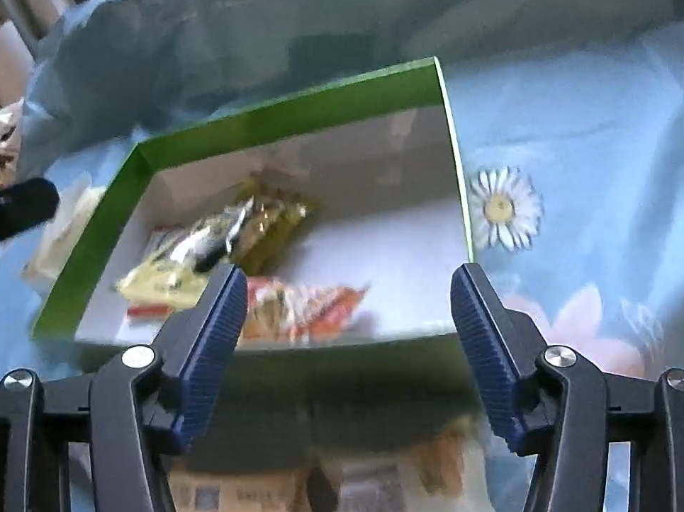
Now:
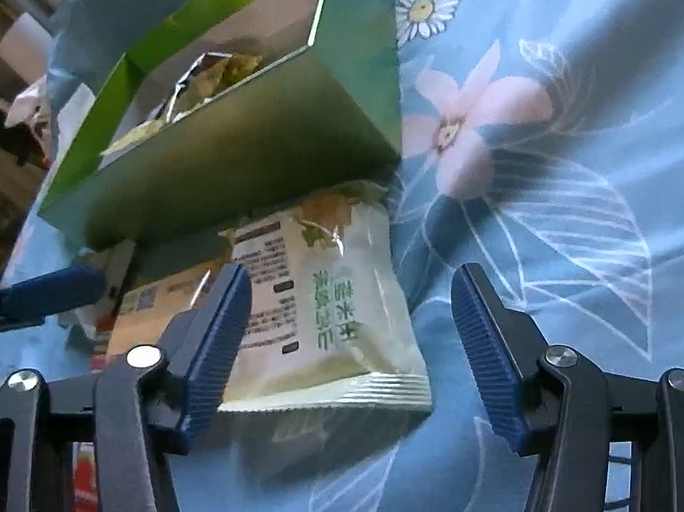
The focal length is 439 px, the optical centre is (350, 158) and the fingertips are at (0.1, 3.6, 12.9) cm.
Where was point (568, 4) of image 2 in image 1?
[660, 259]
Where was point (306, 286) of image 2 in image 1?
out of view
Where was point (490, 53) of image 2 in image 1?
[585, 296]
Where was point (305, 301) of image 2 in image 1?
out of view
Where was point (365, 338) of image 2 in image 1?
out of view
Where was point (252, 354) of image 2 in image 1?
out of view
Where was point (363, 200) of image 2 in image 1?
[466, 440]
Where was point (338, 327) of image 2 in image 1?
out of view
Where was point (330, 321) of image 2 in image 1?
out of view
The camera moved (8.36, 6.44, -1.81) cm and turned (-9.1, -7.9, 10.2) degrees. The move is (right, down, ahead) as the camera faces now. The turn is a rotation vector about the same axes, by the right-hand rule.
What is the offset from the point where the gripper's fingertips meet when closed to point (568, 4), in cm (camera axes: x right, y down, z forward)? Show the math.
Match in image 1: (660, 259)
Lens distortion: too large to triangulate
Depth ≈ 17.4 cm
Right of the camera ≈ 10.0 cm
Down from the camera ≈ -7.1 cm
From the fingertips = (right, down, depth) - fingertips = (10.0, -7.1, 17.4) - (0.1, 3.6, 12.9) = (9.9, -10.7, 4.5) cm
If I closed now, would that point be between the fingertips? no
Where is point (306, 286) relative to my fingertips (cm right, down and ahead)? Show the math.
Match in image 1: out of view, so can't triangulate
Depth ≈ 15.1 cm
Right of the camera ≈ -1.6 cm
Down from the camera ≈ 4.6 cm
From the fingertips = (right, down, depth) - fingertips = (-1.6, 4.6, 15.1) - (0.1, 3.6, 12.9) = (-1.7, 1.0, 2.2) cm
If I closed now, would that point be between the fingertips? no
